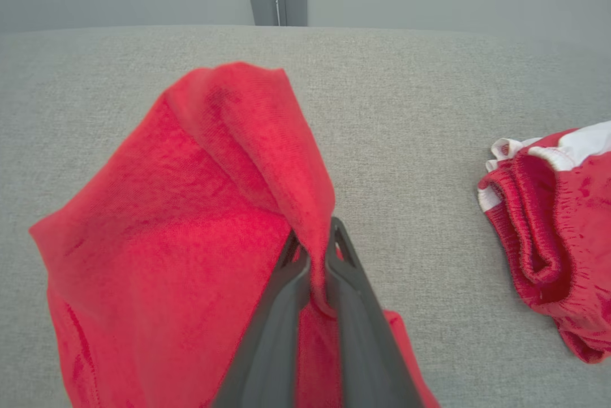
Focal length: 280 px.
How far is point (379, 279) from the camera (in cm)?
19.6
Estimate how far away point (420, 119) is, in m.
0.243
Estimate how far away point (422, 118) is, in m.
0.243
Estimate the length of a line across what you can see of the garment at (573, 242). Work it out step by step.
True size ≈ 15.3 cm
Opposite edges: (573, 130), (573, 352)
Size in the image = 352 − 130 = 222 px
